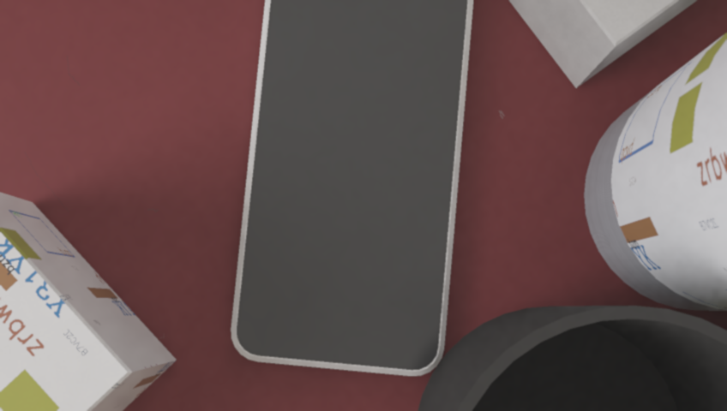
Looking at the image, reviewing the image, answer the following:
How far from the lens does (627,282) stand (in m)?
0.34

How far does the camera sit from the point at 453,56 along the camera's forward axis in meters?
0.35

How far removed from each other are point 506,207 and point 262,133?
86 millimetres

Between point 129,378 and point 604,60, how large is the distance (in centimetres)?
17.2

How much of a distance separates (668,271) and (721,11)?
11.5cm

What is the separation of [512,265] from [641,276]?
0.150 feet

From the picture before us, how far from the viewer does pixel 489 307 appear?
1.141 feet

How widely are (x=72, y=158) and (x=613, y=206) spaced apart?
18.1 centimetres

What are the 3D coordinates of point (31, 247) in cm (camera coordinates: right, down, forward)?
(-9.5, 1.2, 29.7)

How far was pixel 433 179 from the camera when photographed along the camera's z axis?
34.4 cm

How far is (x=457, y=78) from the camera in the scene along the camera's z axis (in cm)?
34.7

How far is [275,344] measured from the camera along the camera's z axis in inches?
13.34

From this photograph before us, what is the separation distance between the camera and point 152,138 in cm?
35.4

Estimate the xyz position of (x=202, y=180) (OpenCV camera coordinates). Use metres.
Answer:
(-0.055, -0.009, 0.353)

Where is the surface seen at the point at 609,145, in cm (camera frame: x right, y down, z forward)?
(7.7, -1.9, 32.6)

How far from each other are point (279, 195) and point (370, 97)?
0.04 metres

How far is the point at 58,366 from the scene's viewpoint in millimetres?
281

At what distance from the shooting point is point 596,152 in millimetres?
346

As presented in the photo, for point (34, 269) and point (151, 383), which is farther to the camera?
point (151, 383)

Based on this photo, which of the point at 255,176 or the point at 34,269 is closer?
the point at 34,269
